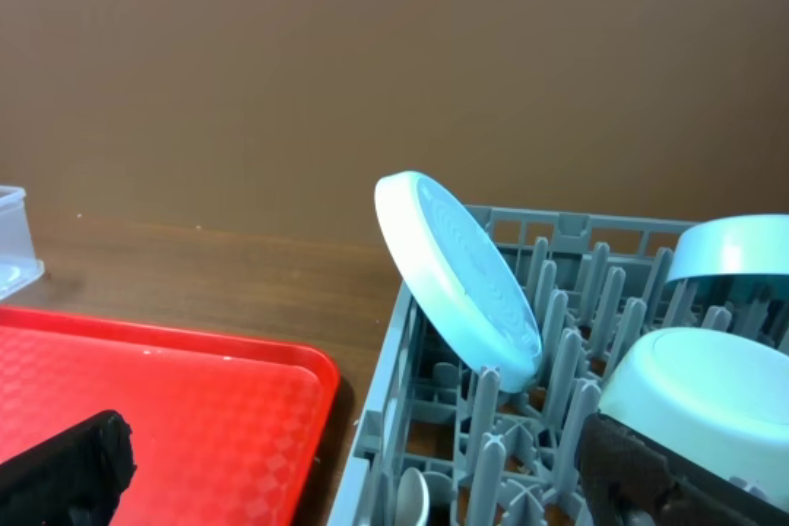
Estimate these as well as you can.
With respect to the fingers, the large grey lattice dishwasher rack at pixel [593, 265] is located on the right.
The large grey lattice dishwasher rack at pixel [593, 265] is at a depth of 44 cm.
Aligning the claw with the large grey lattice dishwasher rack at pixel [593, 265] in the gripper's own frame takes 22 cm to the right and 12 cm down.
